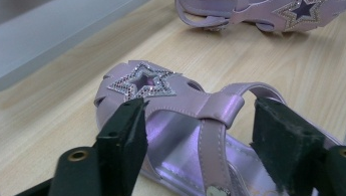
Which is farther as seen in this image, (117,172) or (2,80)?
(2,80)

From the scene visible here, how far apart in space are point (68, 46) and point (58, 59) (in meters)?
0.019

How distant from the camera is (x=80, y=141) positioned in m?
0.169

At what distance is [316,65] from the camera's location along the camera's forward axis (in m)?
0.212

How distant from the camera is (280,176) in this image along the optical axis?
78 millimetres

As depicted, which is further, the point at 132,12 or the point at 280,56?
the point at 132,12

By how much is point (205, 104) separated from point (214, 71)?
0.349 ft

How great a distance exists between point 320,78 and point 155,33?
0.178m

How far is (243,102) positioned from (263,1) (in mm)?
160

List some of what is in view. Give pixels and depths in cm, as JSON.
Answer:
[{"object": "crossing straps", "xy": [212, 109], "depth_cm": 10.5}]

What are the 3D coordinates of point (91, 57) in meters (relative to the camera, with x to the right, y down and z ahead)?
(-0.084, -0.041, 0.228)

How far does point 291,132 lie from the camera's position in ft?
0.233

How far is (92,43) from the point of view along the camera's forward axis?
24.2 cm

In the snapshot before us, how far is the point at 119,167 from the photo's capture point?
6.9cm

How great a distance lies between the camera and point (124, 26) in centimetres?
26.1

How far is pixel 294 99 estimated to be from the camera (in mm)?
188

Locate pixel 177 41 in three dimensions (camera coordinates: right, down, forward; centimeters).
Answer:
(0.5, -6.2, 24.2)

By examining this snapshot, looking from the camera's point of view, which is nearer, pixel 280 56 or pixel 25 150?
pixel 25 150
